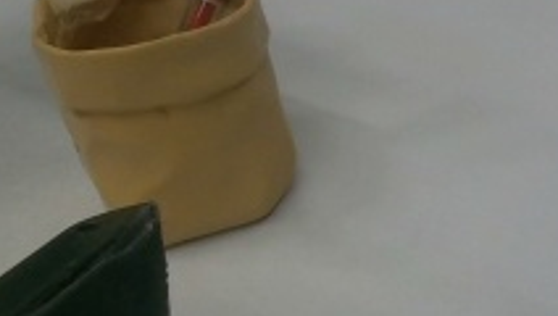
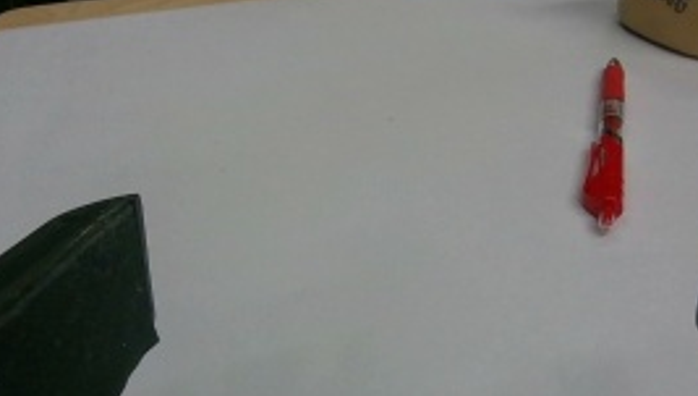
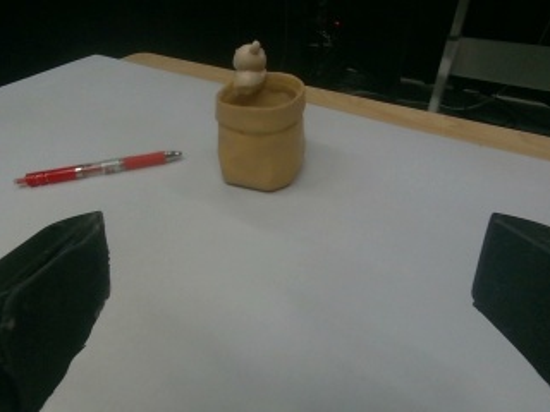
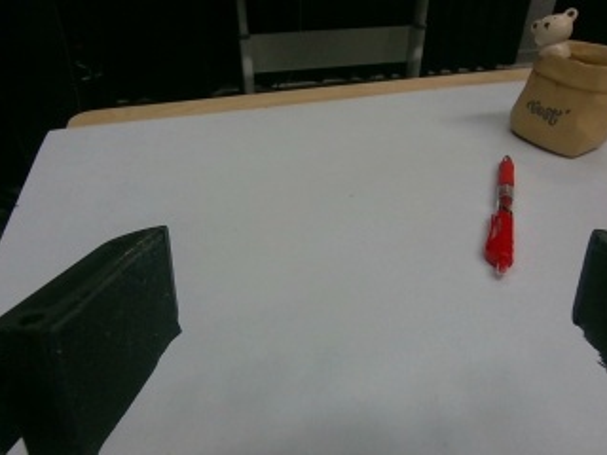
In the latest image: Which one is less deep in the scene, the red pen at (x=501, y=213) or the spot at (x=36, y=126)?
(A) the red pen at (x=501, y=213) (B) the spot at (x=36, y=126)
(A) the red pen at (x=501, y=213)
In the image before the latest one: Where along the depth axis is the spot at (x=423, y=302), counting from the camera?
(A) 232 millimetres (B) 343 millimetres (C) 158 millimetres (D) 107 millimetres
(A) 232 millimetres
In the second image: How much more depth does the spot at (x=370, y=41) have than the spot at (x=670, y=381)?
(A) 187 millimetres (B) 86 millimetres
(A) 187 millimetres
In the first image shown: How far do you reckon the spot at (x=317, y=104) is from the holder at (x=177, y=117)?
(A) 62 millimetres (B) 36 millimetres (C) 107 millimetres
(C) 107 millimetres
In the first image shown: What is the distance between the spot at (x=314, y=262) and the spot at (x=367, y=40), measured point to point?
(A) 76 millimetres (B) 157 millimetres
(B) 157 millimetres
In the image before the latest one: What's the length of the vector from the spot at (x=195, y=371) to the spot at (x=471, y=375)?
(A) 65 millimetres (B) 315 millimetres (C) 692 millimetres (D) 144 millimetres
(D) 144 millimetres
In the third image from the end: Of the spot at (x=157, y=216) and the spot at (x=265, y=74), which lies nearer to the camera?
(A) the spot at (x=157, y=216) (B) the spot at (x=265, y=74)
(A) the spot at (x=157, y=216)
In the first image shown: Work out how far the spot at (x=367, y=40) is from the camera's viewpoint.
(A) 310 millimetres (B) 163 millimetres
(A) 310 millimetres
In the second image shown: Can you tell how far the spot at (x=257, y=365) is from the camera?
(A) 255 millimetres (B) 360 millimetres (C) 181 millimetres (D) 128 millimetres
(C) 181 millimetres
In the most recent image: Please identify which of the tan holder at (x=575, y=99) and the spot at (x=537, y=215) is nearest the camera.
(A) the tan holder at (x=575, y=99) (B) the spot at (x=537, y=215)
(B) the spot at (x=537, y=215)
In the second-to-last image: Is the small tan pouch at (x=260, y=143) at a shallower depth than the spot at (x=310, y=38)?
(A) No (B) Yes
(B) Yes
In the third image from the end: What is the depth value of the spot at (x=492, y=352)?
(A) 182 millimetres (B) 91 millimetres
(A) 182 millimetres
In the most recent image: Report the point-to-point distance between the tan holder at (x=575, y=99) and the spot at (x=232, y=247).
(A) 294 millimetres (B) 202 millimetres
(A) 294 millimetres
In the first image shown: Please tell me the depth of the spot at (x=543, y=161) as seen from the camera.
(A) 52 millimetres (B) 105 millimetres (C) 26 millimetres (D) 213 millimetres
(D) 213 millimetres
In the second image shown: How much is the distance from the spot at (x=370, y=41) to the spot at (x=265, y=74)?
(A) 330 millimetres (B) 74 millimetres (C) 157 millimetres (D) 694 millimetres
(B) 74 millimetres
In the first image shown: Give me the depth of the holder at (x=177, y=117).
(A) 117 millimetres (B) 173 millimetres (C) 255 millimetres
(B) 173 millimetres
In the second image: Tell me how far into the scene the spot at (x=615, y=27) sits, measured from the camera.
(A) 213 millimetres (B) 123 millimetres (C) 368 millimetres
(C) 368 millimetres
